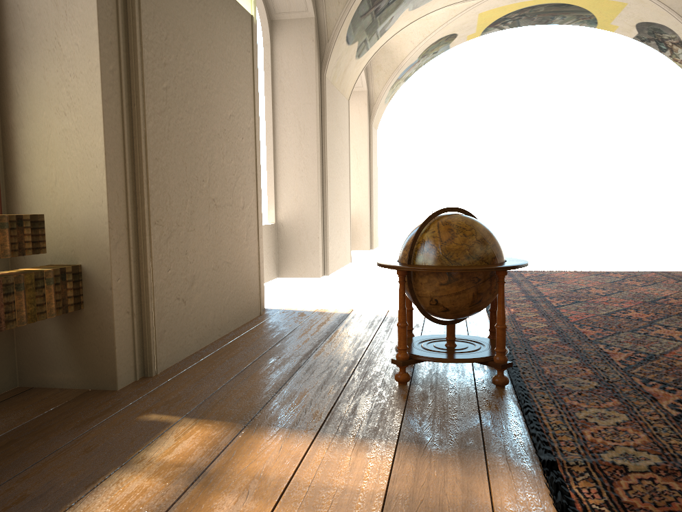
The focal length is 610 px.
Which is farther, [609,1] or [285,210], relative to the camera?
[609,1]

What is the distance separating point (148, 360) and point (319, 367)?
1.51m

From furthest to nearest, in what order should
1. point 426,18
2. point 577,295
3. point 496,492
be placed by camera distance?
point 426,18 → point 577,295 → point 496,492

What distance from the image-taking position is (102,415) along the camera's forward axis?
4337 millimetres

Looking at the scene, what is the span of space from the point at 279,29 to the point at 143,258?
850 centimetres

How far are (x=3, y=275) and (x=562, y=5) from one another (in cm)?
1883

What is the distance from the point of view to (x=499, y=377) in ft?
15.8

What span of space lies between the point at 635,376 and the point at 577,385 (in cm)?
61

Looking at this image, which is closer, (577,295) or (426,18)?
(577,295)

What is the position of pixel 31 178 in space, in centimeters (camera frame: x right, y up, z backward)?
(-249, 62, -492)

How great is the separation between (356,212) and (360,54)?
6.51 m

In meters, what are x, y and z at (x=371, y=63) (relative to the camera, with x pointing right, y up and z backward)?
(0.96, 6.12, -19.51)

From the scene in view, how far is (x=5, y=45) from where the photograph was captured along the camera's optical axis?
4859 mm

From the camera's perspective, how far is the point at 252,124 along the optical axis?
8.08m

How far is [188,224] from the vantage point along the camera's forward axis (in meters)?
6.09

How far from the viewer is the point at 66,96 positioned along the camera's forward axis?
4.80 metres

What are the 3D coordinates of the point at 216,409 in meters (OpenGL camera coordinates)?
(-0.91, -1.12, -4.42)

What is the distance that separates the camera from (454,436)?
3.82 meters

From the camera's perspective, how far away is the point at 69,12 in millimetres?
4741

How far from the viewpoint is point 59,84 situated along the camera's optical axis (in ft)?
15.8

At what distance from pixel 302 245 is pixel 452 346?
25.2 feet

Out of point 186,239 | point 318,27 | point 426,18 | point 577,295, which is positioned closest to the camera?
point 186,239

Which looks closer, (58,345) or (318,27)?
(58,345)
